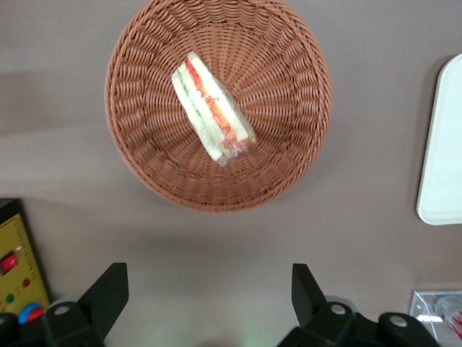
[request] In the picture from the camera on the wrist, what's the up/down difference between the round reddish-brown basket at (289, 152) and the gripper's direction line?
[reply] 0.047 m up
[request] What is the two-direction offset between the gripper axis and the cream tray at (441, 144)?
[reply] 0.333 m to the right, 0.057 m up
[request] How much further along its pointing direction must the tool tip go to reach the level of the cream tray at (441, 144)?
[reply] 0.274 m
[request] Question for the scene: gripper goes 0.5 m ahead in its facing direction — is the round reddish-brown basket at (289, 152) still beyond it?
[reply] no
